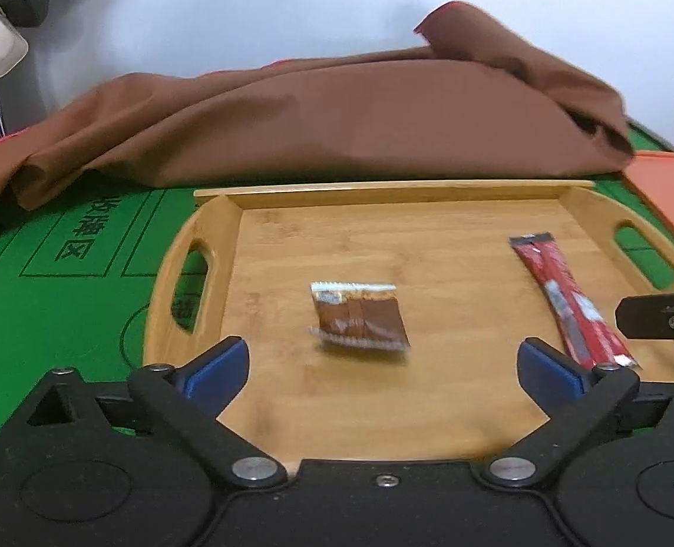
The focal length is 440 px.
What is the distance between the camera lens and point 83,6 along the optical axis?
73.6cm

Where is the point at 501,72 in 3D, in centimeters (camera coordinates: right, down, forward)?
(22.9, -28.3, 54.4)

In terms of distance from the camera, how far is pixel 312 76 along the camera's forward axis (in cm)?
43.2

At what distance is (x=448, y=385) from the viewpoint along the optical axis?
0.757 ft

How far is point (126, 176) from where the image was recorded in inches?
16.29

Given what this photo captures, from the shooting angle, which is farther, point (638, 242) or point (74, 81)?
point (74, 81)

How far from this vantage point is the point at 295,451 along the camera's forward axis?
0.20 meters

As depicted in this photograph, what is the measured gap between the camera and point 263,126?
410 millimetres

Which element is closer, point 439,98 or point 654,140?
point 439,98

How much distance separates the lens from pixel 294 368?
0.793 feet

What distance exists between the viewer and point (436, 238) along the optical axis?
0.34 meters

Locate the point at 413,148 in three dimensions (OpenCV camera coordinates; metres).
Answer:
(0.075, -0.124, 0.420)

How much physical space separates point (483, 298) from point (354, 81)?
0.955 feet

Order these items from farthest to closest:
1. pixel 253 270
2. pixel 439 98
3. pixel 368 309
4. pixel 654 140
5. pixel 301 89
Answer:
pixel 654 140 → pixel 439 98 → pixel 301 89 → pixel 253 270 → pixel 368 309

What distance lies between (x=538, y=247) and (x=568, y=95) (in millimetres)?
354

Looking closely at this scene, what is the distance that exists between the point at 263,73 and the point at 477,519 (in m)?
0.47

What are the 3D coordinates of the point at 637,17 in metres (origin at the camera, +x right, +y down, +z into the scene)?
(0.729, -0.623, 0.758)

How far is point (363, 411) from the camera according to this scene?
220mm

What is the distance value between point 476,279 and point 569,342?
84 mm

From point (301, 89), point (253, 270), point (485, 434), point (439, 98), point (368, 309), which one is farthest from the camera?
point (439, 98)

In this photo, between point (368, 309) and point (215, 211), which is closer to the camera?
point (368, 309)

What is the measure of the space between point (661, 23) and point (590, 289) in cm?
101.9

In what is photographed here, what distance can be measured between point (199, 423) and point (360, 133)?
0.39 meters
